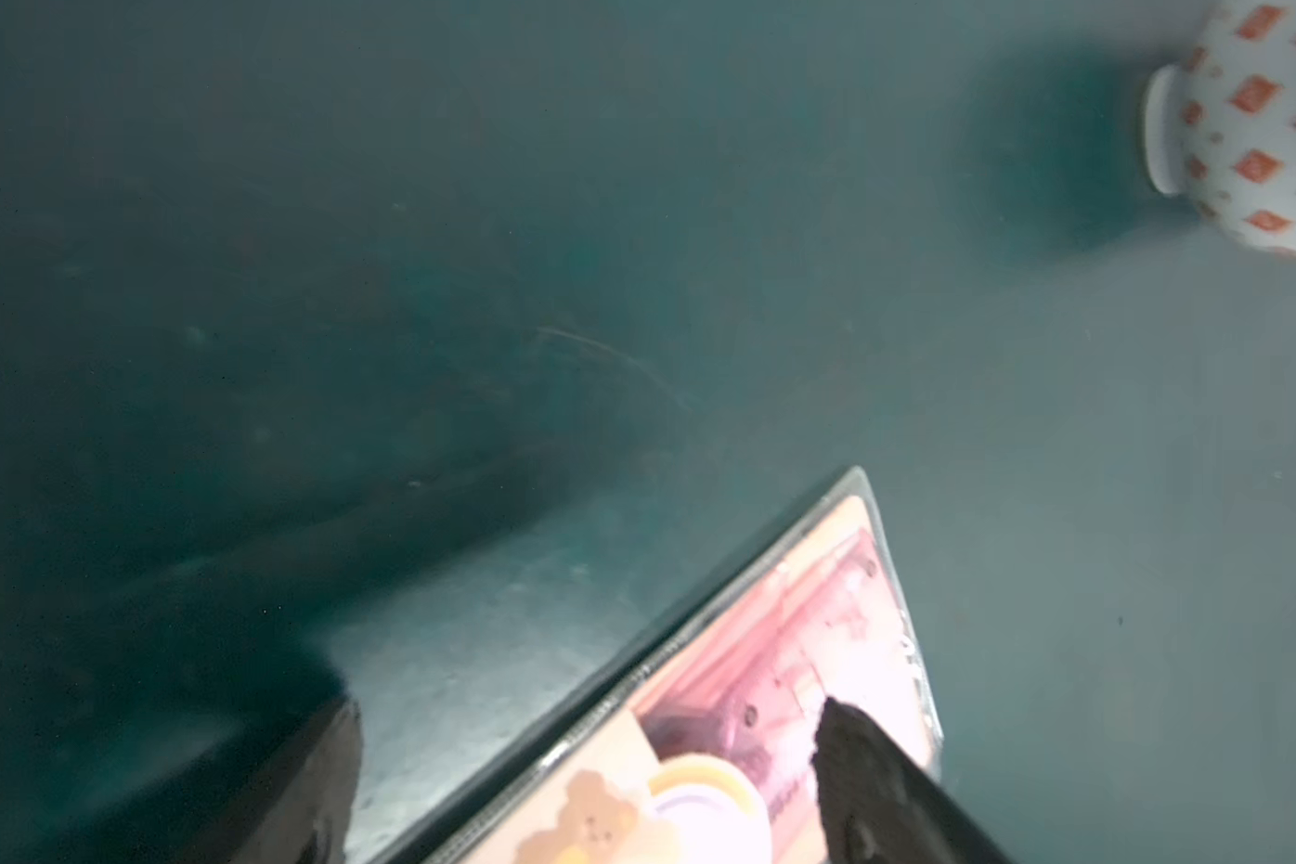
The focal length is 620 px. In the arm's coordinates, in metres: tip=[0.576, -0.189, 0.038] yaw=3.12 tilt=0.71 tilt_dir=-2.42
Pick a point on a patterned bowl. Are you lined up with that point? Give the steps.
Patterned bowl: at (1272, 83)
Spot straight below the gripper: (538, 697)
Error right in the picture ≈ 0.246 m
Error up in the picture ≈ 0.142 m
Picture right, in the arm's axes = (cos(yaw), sin(yaw)) = (cos(3.12), sin(3.12)) = (-1.000, 0.022)
Picture up, in the arm's axes = (-sin(yaw), cos(yaw)) = (-0.022, -1.000)
Move = error right × picture right + error up × picture up = 0.246 × (-1.000, 0.022) + 0.142 × (-0.022, -1.000) = (-0.249, -0.137) m
Goal = tip + move = (0.576, -0.189) + (-0.249, -0.137) = (0.327, -0.326) m
Length of the move = √((-0.249)² + (-0.137)²) = 0.284 m
Lined up (within 0.02 m)? 0.284 ≥ 0.02, so no
